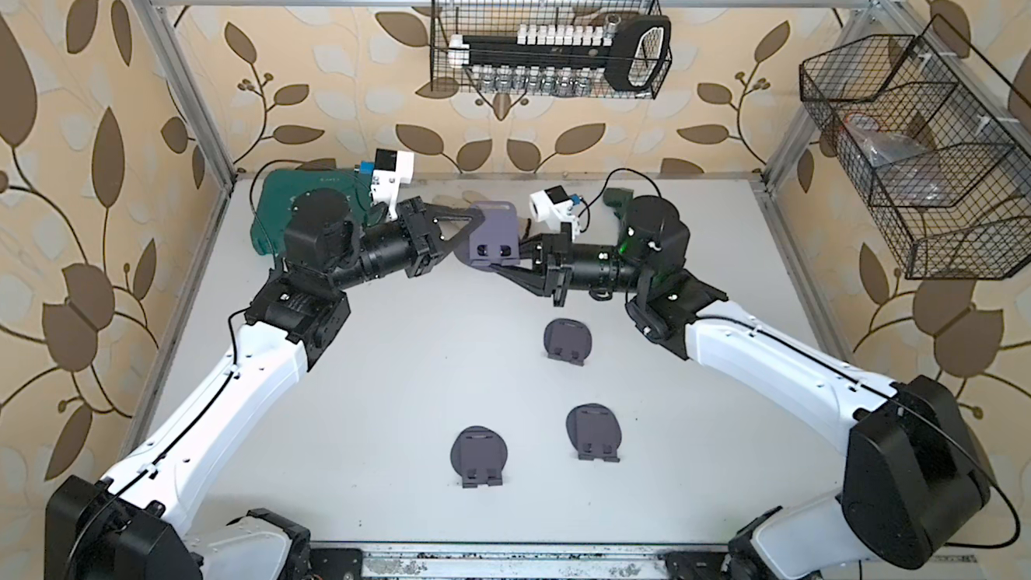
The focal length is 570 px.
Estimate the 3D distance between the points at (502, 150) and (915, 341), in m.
0.779
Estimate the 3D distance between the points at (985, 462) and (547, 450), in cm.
57.7
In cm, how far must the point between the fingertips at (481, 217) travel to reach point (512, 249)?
5.3
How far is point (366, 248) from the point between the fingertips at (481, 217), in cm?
14.7
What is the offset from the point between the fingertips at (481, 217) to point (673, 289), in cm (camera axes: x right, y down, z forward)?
21.5, 8.2, -3.5
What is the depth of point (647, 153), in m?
1.210
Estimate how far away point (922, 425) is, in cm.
43.8
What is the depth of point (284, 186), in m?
1.157
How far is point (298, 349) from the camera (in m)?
0.530
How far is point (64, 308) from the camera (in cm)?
78.7
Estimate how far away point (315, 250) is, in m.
0.538
